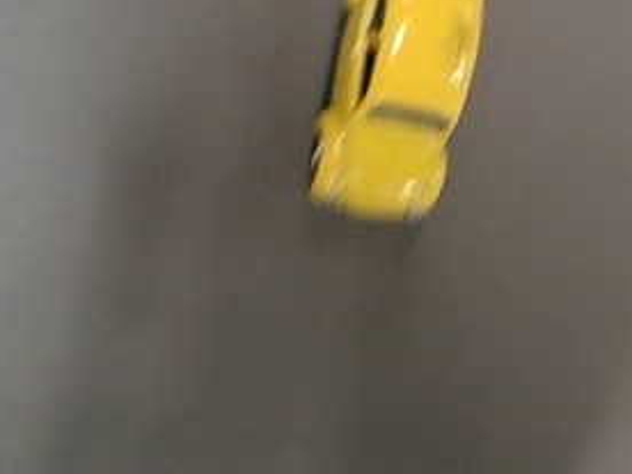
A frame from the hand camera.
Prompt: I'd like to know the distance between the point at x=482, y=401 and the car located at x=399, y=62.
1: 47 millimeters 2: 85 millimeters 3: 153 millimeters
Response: 3

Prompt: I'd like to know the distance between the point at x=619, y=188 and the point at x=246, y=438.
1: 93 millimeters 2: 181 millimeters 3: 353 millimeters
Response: 2

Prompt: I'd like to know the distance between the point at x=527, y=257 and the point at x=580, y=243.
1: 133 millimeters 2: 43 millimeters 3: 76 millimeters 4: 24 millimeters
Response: 4

